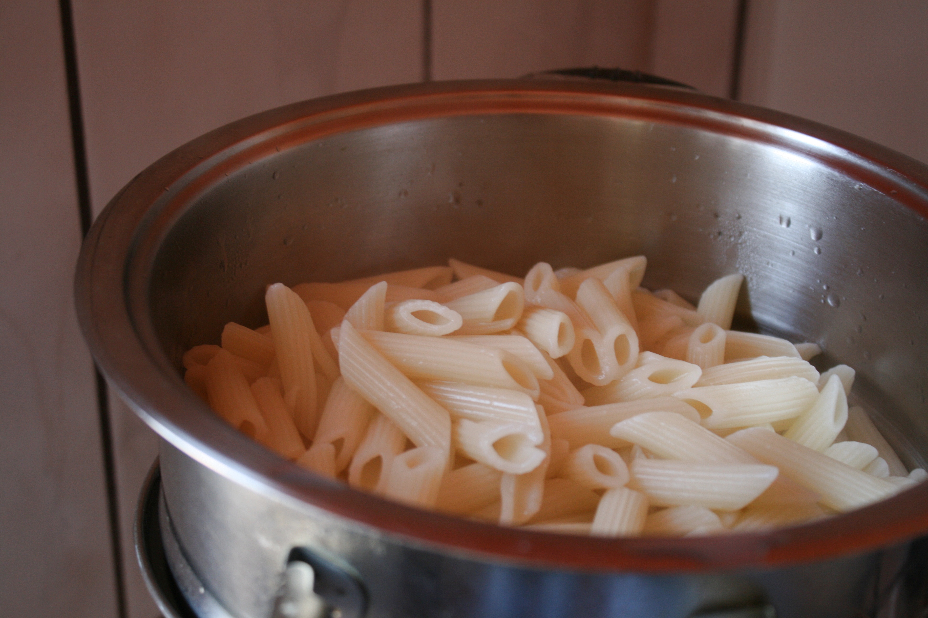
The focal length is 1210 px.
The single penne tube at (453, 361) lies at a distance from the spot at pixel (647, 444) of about 0.050 m.
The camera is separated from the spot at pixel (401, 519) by 0.210 m.
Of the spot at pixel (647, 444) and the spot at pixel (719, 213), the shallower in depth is the spot at pixel (647, 444).
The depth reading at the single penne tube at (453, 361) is 0.292 m.
